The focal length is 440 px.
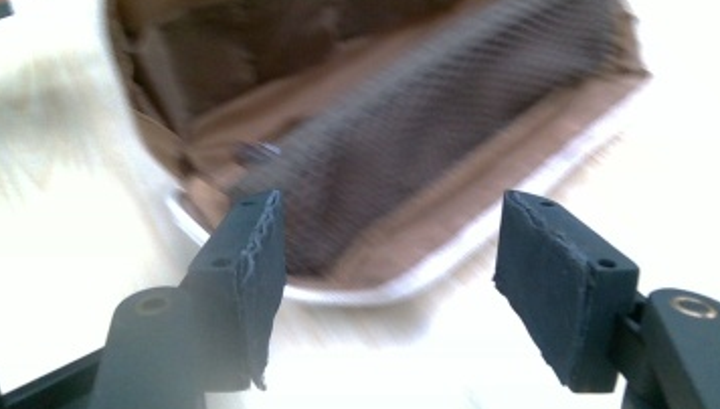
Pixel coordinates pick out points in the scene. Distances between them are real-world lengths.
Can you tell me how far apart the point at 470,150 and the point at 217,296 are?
13.6cm

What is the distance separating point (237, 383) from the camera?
0.075m

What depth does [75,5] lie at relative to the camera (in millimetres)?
326

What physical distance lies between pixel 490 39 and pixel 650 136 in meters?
0.089

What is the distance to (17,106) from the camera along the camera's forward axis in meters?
0.253

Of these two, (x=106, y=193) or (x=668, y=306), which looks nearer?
(x=668, y=306)

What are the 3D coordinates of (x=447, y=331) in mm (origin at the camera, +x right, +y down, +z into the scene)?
(30, 43, 149)

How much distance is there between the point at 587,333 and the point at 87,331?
0.165m

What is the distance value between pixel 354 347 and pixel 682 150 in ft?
0.527

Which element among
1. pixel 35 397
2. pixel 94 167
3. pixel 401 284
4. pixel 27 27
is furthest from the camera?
pixel 27 27

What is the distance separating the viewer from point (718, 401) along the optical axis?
0.051 meters

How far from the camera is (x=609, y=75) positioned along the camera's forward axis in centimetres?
19.8

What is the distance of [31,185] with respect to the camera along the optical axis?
0.211 m

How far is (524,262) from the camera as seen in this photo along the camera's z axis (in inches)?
3.52

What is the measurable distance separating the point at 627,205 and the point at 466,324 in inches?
3.28

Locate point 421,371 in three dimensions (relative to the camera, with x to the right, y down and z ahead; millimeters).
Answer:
(20, 53, 142)

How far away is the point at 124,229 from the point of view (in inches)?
7.41

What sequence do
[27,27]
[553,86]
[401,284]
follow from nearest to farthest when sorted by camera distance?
[401,284], [553,86], [27,27]

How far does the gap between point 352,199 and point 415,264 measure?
33 mm

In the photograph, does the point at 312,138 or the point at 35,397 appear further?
the point at 312,138

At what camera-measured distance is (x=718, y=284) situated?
151mm

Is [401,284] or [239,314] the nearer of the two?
[239,314]

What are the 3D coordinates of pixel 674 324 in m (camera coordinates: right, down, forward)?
(0.044, 0.017, 0.062)
